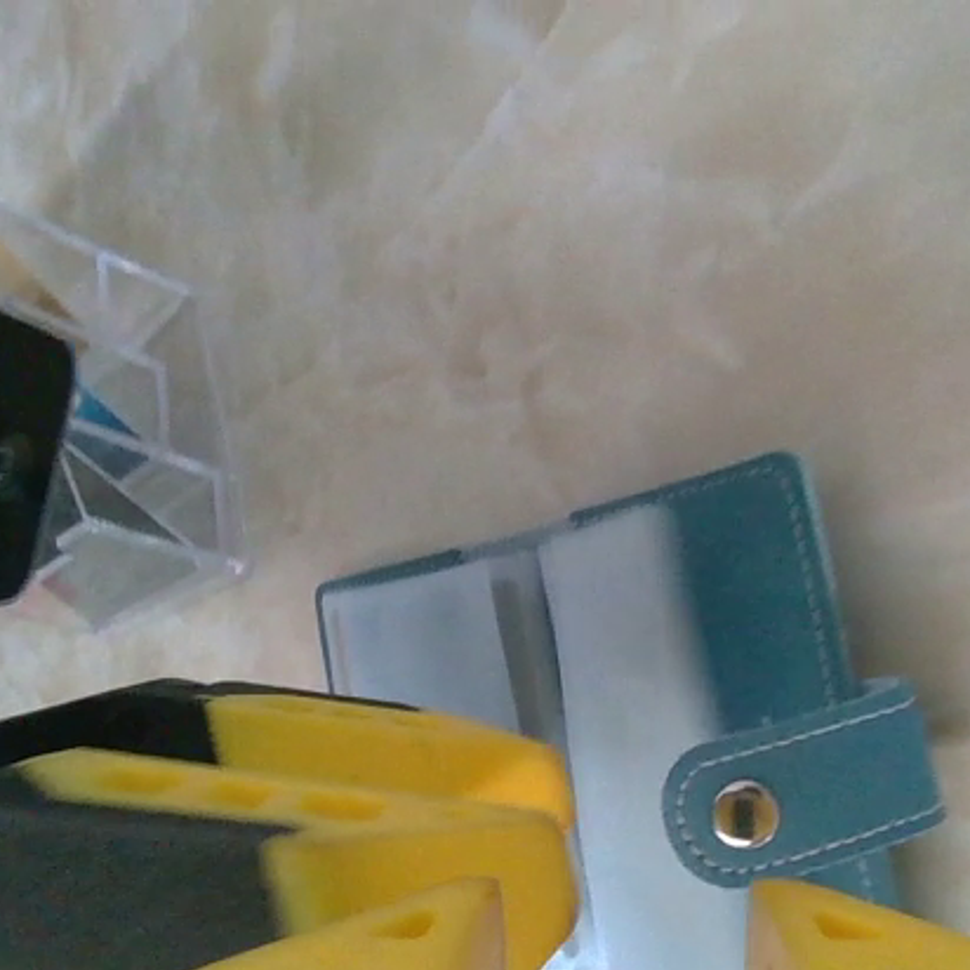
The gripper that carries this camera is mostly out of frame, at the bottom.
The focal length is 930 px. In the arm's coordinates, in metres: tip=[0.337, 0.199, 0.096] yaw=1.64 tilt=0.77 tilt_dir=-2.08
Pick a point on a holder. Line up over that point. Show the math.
Holder: pixel (752, 577)
Going straight down, the gripper lands at: (853, 802)
Error right in the picture ≈ -0.025 m
Error up in the picture ≈ 0.031 m
Picture right, in the arm's axes = (cos(yaw), sin(yaw)) = (cos(1.64), sin(1.64)) = (-0.069, 0.998)
Picture up, in the arm's axes = (-sin(yaw), cos(yaw)) = (-0.998, -0.069)
Move = error right * picture right + error up * picture up = -0.025 * (-0.069, 0.998) + 0.031 * (-0.998, -0.069) = (-0.029, -0.027) m
Target = tip + move = (0.337, 0.199) + (-0.029, -0.027) = (0.308, 0.172) m
Distance to move = sqrt((-0.029)^2 + (-0.027)^2) = 0.040 m
Lined up to begin with (within 0.02 m)? 0.040 >= 0.02, so no
